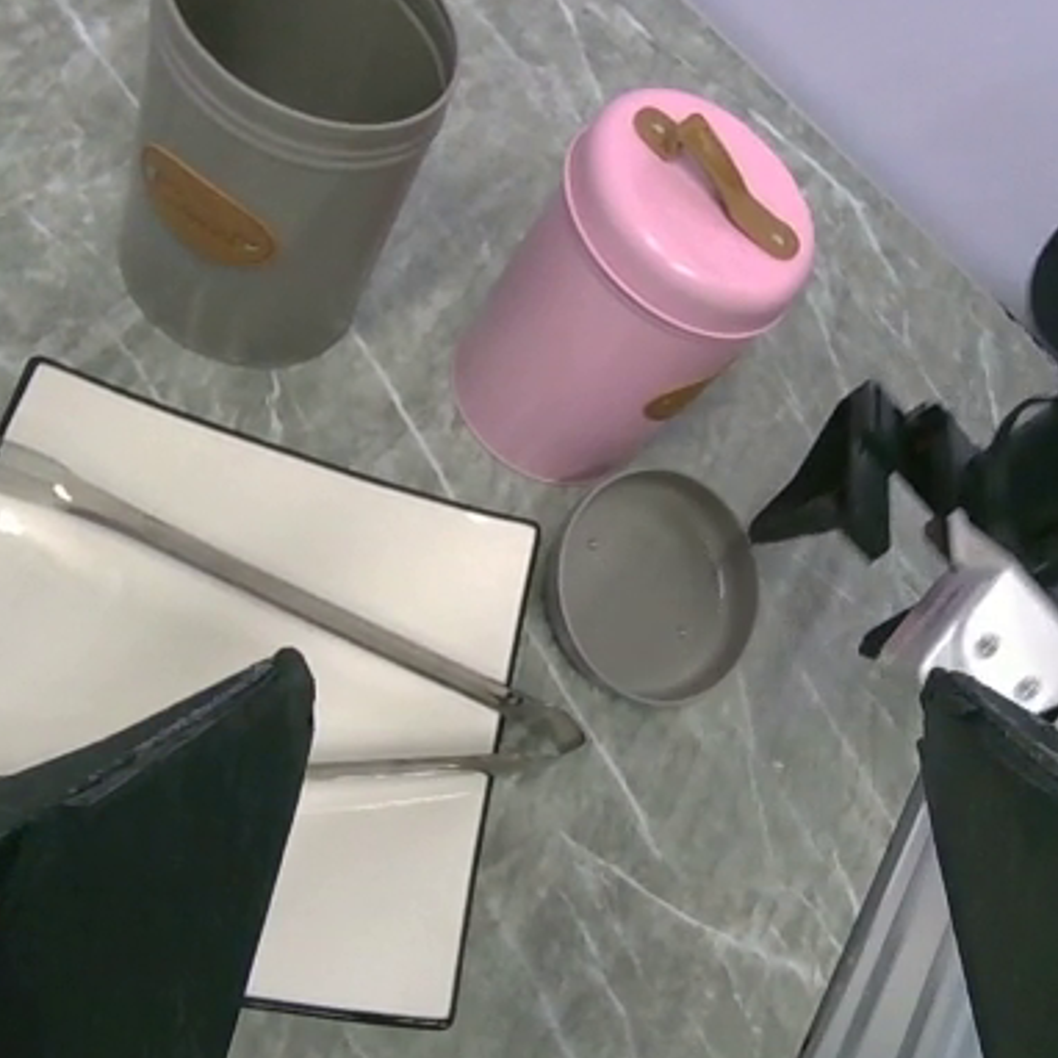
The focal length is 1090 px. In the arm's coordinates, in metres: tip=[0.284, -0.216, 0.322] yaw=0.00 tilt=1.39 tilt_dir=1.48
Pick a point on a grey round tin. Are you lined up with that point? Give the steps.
Grey round tin: at (292, 126)
Spot straight below the gripper: (246, 955)
Gap right in the image ≈ -0.055 m, after correcting for the viewing angle (in raw pixels, the point is right of the landing spot)
Gap up in the image ≈ 0.238 m
Image right, in the arm's axes = (cos(yaw), sin(yaw)) = (cos(0.00), sin(0.00)) = (1.000, 0.000)
Image up, in the arm's axes = (-sin(yaw), cos(yaw)) = (0.000, 1.000)
Move = gap right × image right + gap up × image up = -0.055 × (1.000, 0.000) + 0.238 × (0.000, 1.000) = (-0.055, 0.238) m
New position = tip + move = (0.284, -0.216) + (-0.055, 0.238) = (0.229, 0.022) m
Distance to move = √((-0.055)² + 0.238²) = 0.244 m
Lined up (within 0.02 m)? 0.244 ≥ 0.02, so no
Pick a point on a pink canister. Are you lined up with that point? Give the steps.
Pink canister: at (632, 278)
Spot straight below the gripper: (246, 955)
Gap right in the image ≈ 0.074 m
Gap up in the image ≈ 0.231 m
Image right, in the arm's axes = (cos(yaw), sin(yaw)) = (cos(0.00), sin(0.00)) = (1.000, 0.000)
Image up, in the arm's axes = (-sin(yaw), cos(yaw)) = (0.000, 1.000)
Move = gap right × image right + gap up × image up = 0.074 × (1.000, 0.000) + 0.231 × (0.000, 1.000) = (0.074, 0.231) m
New position = tip + move = (0.284, -0.216) + (0.074, 0.231) = (0.358, 0.015) m
Distance to move = √(0.074² + 0.231²) = 0.243 m
Lined up (within 0.02 m)? 0.243 ≥ 0.02, so no
